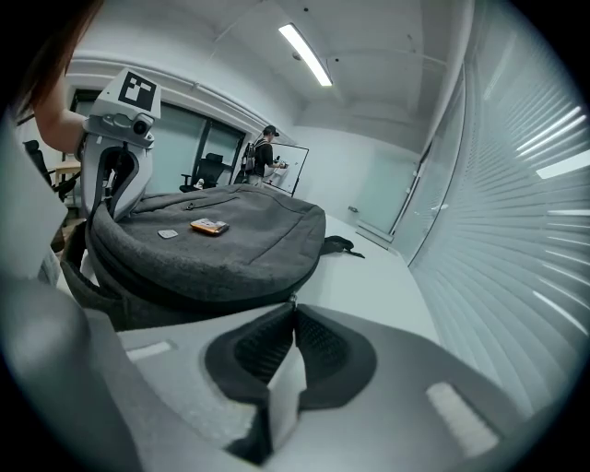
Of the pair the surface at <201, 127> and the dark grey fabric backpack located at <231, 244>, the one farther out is the surface at <201, 127>.
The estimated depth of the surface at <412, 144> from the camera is 6 feet.
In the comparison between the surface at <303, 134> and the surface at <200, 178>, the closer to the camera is the surface at <200, 178>.
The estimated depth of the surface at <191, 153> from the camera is 7 feet.
